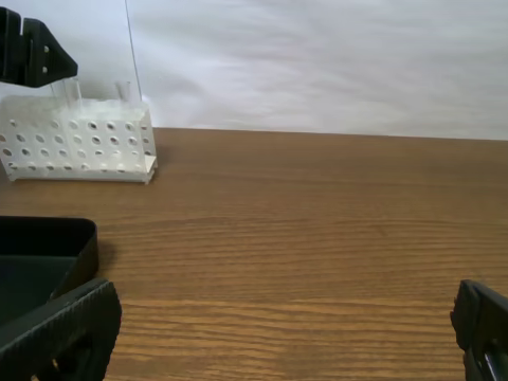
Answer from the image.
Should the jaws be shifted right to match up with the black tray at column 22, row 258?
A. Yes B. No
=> B
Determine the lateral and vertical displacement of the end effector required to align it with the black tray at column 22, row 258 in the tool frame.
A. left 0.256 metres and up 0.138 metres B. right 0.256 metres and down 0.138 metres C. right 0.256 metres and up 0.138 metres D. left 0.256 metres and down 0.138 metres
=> D
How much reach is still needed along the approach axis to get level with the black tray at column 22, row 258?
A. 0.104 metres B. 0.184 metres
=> B
